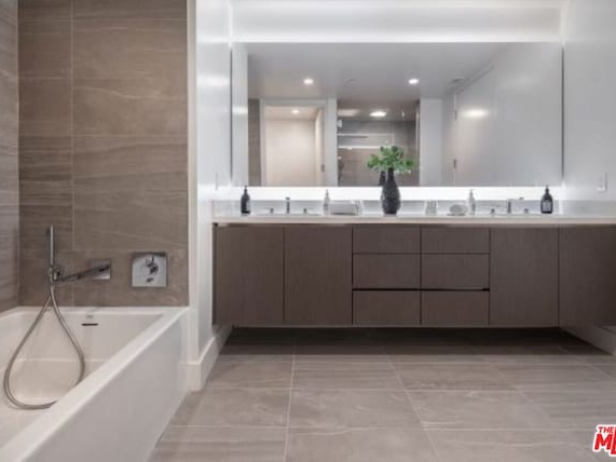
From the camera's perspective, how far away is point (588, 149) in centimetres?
289

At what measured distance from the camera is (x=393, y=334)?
10.2ft

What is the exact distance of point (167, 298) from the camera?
84.6 inches

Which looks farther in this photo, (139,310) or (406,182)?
(406,182)

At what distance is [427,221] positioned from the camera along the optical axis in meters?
2.61

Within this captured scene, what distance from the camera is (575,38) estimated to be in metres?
3.01

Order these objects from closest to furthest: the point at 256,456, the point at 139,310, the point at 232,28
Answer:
the point at 256,456 → the point at 139,310 → the point at 232,28

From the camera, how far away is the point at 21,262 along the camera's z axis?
6.89 ft

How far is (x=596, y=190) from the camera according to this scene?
2821 millimetres

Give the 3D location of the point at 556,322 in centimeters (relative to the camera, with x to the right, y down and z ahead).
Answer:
(140, 52, 260)

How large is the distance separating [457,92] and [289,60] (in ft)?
4.04

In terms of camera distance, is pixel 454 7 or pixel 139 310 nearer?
pixel 139 310

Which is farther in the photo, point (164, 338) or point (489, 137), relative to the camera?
point (489, 137)

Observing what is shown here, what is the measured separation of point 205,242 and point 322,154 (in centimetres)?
125

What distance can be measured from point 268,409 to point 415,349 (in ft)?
3.95

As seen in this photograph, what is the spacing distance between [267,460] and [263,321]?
107cm

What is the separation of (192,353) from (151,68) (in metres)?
1.35

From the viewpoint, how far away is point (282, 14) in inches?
122

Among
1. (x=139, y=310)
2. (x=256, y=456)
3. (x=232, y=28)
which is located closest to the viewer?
(x=256, y=456)

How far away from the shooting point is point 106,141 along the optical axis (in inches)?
83.2

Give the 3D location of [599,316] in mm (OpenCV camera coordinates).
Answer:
(1634, 481, 2586)

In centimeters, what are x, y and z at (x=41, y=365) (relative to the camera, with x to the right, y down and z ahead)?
(-116, 58, 195)

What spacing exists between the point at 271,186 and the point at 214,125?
0.79 meters
